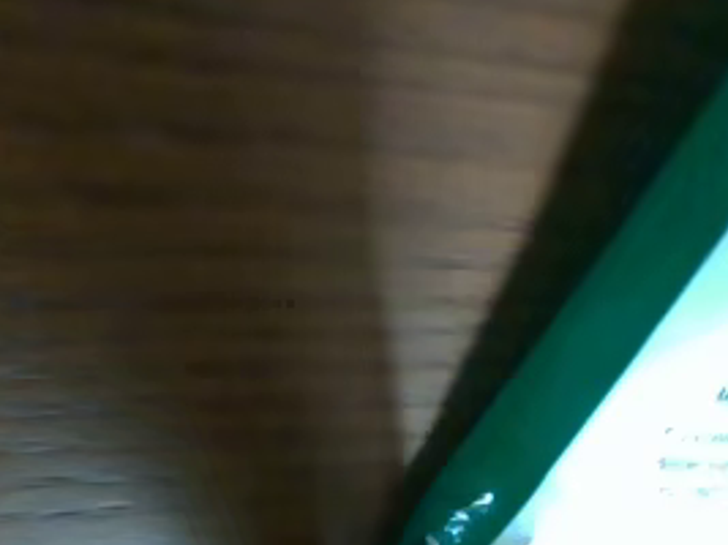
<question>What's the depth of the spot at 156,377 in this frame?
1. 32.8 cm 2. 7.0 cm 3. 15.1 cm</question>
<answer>2</answer>
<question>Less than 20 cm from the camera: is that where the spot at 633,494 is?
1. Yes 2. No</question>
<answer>1</answer>
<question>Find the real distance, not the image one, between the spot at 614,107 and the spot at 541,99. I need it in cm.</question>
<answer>0.7 cm.</answer>
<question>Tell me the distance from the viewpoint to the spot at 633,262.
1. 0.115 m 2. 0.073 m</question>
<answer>2</answer>
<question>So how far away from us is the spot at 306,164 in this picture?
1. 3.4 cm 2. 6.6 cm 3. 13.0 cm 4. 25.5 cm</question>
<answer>2</answer>
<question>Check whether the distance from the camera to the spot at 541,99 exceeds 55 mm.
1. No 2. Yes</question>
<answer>2</answer>
